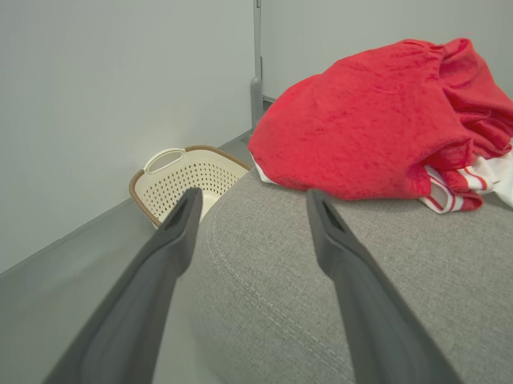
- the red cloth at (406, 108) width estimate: 14 cm
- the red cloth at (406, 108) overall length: 22 cm
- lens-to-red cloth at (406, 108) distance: 21 cm
